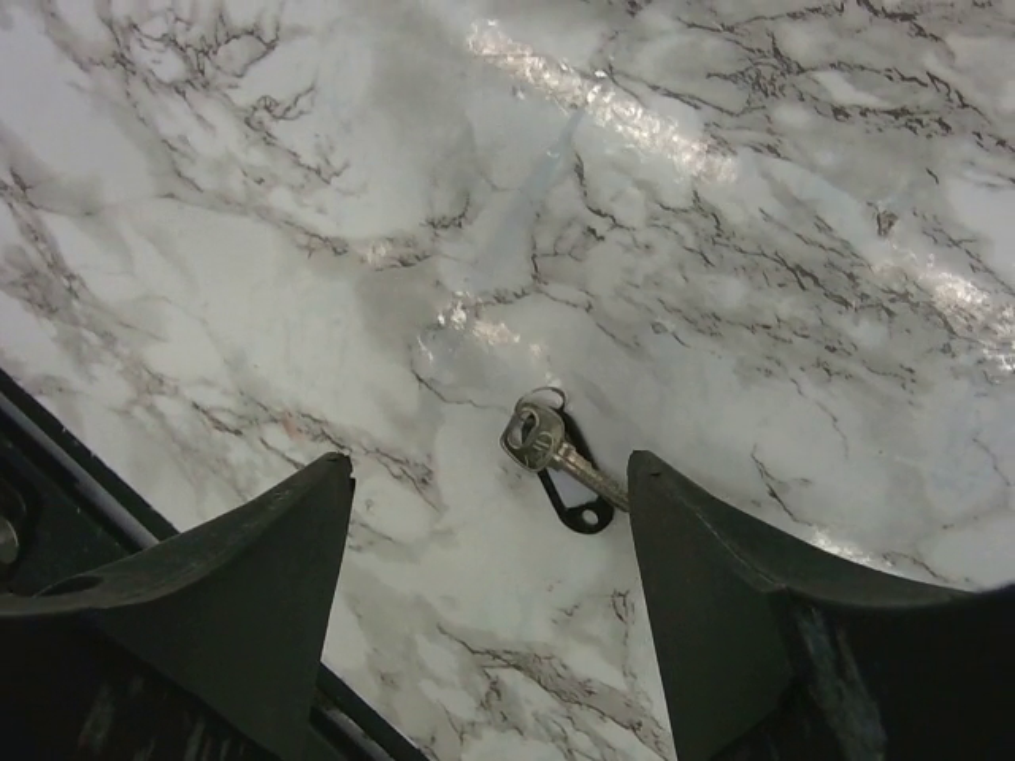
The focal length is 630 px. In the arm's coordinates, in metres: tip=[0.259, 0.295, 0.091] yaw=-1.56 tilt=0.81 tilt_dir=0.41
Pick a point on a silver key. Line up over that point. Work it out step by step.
Silver key: at (533, 436)
Going straight down, the gripper lands at: (576, 410)
Gap right in the picture ≈ -0.014 m
Gap up in the picture ≈ -0.010 m
Picture right, in the arm's axes = (cos(yaw), sin(yaw)) = (cos(-1.56), sin(-1.56)) = (0.011, -1.000)
Picture up, in the arm's axes = (-sin(yaw), cos(yaw)) = (1.000, 0.011)
Move = gap right · picture right + gap up · picture up = -0.014 · (0.011, -1.000) + (-0.010) · (1.000, 0.011) = (-0.010, 0.014) m
Goal = tip + move = (0.259, 0.295) + (-0.010, 0.014) = (0.249, 0.309) m
Distance to move = √((-0.010)² + 0.014²) = 0.017 m
Lined up to begin with (within 0.02 m)? 0.017 < 0.02, so yes
